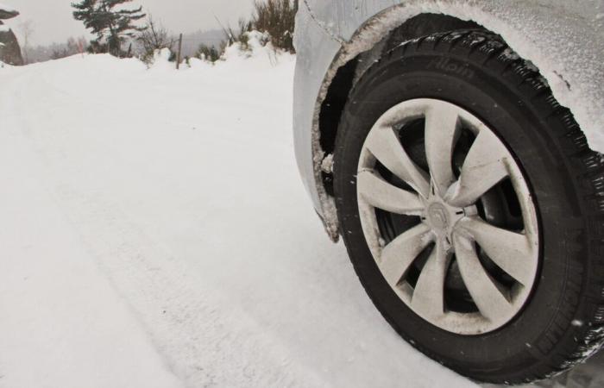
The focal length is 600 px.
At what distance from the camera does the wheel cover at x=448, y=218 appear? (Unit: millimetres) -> It's about 1043 millimetres away.
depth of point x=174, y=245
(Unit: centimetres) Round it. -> It's 172 centimetres away.
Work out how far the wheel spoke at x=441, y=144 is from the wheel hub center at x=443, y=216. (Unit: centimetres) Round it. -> 13 centimetres
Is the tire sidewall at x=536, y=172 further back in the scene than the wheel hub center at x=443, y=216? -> No
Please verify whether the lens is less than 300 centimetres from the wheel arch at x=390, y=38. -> Yes
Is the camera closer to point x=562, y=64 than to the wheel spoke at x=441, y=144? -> Yes
